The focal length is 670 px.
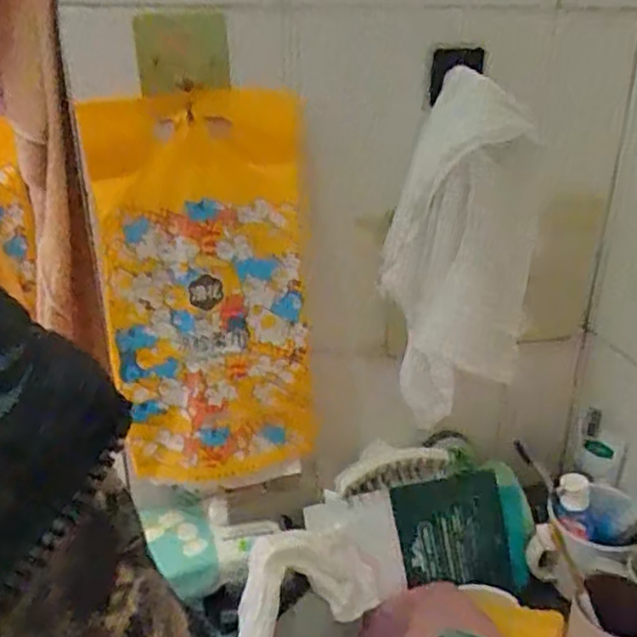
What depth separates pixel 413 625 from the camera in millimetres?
595

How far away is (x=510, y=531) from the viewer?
0.655 m

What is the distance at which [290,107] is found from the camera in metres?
0.546

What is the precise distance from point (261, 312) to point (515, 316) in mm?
224

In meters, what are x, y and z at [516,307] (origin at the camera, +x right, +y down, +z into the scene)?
(0.172, -0.010, 0.579)

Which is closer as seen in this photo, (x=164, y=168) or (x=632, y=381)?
(x=164, y=168)

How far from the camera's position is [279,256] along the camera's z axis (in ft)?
1.934

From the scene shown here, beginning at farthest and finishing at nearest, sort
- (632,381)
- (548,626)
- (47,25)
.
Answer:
(632,381)
(548,626)
(47,25)

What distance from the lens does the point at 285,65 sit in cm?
62.5

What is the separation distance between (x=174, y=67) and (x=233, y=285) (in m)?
0.187

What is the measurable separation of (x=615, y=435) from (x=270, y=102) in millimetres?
493

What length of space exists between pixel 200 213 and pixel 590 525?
457 millimetres

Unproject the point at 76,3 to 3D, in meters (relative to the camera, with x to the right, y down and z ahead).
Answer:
(-0.191, -0.248, 0.526)

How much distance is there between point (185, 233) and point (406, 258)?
0.193 meters

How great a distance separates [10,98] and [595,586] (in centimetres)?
64.9

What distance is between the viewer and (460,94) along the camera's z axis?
523 mm

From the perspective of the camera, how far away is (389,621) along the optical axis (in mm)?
599

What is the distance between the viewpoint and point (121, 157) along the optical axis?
21.89 inches

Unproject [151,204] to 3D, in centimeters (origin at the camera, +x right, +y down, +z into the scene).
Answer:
(-14.2, -9.7, 56.7)

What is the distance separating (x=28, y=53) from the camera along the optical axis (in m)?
0.539

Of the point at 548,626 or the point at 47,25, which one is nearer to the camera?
the point at 47,25

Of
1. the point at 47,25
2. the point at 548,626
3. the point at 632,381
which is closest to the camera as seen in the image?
the point at 47,25
